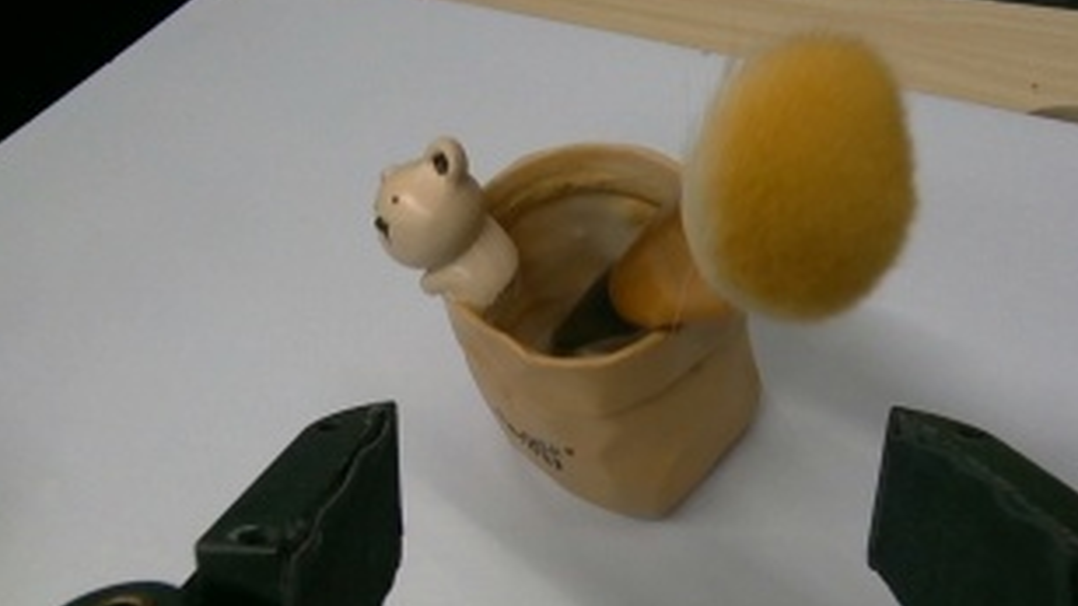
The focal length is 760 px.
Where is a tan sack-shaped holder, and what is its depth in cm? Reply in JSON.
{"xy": [628, 418], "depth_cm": 18.0}
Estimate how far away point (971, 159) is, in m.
0.265
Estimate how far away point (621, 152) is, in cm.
19.9
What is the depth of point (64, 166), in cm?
44.9
